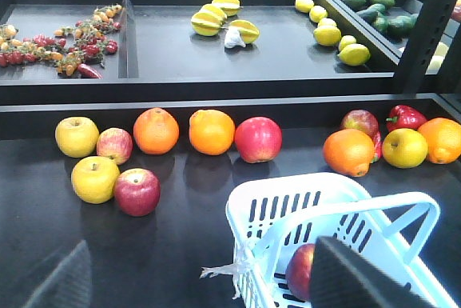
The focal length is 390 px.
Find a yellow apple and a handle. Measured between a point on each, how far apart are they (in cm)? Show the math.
Yellow apple: pixel (77, 134), depth ≈ 74.3 cm
Handle: pixel (268, 248), depth ≈ 42.4 cm
Difference across the image ≈ 33.9 cm
Depth difference = 74.3 - 42.4 = 31.9 cm
Distance = √(difference across the image² + depth difference²) = √(33.9² + 31.9²) = 46.5 cm
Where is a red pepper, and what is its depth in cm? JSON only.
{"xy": [404, 116], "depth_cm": 85.9}
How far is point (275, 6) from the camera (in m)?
1.516
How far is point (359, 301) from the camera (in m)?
0.090
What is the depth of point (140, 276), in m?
0.587
